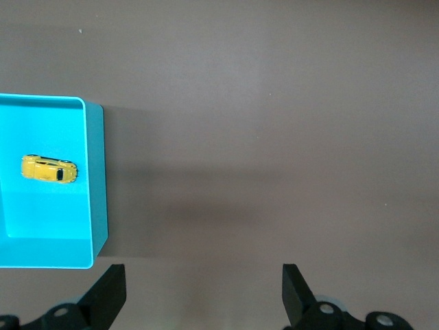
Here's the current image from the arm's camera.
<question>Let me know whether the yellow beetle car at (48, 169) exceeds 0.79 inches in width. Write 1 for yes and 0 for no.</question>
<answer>1</answer>
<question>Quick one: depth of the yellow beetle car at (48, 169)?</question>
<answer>about 20.5 inches</answer>
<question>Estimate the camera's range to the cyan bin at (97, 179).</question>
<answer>about 20.5 inches</answer>
